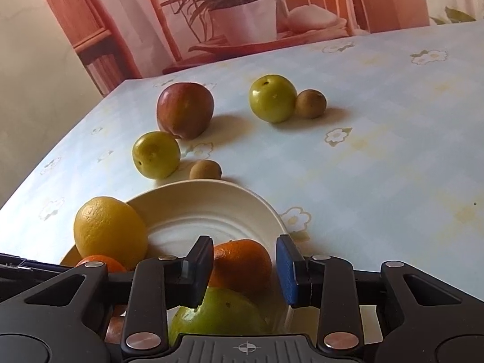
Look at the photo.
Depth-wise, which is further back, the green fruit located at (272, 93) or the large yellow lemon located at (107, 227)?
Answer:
The green fruit sits farther back.
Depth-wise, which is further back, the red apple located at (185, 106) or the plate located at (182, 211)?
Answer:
The red apple sits farther back.
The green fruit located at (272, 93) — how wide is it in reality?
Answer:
About 4.5 cm, judging by the image.
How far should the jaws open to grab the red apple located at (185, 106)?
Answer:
My estimate is 6.1 cm.
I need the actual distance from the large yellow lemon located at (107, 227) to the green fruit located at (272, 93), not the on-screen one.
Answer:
18.6 cm or so.
